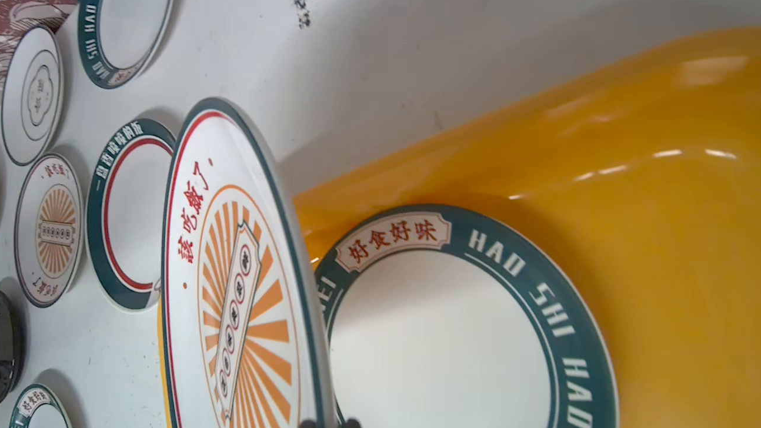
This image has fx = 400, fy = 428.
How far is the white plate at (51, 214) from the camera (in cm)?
47.4
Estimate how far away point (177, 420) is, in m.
0.215
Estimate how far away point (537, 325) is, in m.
0.198
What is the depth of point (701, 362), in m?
0.176
